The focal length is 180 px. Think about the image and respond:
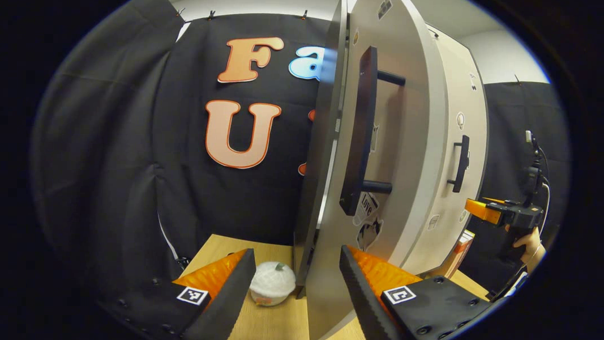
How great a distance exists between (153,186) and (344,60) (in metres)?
0.843

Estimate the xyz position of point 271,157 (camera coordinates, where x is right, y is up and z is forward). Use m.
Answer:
(-0.121, 0.054, 0.705)

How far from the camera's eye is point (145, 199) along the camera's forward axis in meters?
0.520

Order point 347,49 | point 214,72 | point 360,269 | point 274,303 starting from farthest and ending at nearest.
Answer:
point 214,72 → point 274,303 → point 347,49 → point 360,269

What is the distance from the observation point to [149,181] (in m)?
0.552

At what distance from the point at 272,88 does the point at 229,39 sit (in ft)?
1.283

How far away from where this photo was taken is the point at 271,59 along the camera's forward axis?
2.058ft

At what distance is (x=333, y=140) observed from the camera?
0.341 metres

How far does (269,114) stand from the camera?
0.667 metres

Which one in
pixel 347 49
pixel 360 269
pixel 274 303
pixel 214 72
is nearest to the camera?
pixel 360 269

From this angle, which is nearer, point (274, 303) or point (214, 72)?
point (274, 303)

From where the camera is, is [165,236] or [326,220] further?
[165,236]

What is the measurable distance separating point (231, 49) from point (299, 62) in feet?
1.069

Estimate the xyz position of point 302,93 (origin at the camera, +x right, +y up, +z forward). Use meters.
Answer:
(0.001, 0.349, 0.666)

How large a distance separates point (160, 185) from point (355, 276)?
83.0cm

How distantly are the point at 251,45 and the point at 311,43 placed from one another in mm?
271

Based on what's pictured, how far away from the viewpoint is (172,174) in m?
0.638

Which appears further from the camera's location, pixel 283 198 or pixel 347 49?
pixel 283 198

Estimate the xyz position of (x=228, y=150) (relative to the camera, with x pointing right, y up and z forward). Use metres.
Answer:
(-0.294, 0.089, 0.684)

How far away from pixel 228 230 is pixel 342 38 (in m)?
0.912

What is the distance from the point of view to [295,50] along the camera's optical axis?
2.075ft

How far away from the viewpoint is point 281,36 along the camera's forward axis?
61.3cm

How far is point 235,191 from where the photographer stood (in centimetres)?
72.1
